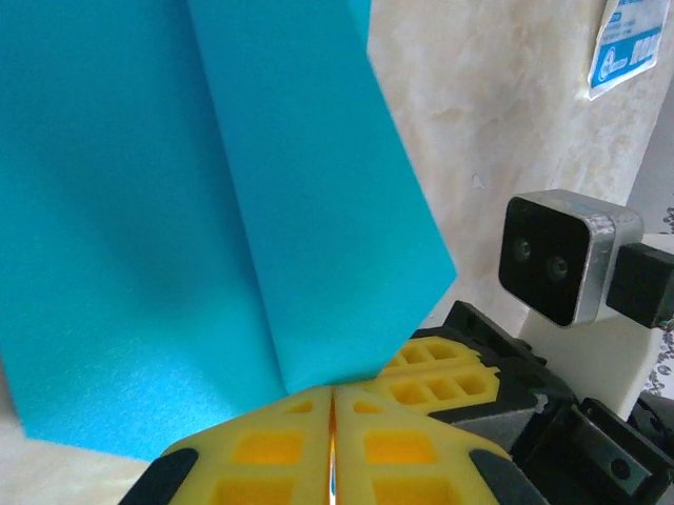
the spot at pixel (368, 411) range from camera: 0.080 m
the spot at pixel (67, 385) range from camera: 0.090 m
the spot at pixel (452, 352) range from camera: 0.156 m
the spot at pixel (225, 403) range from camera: 0.121 m
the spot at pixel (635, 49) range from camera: 0.307 m
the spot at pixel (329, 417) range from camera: 0.077 m
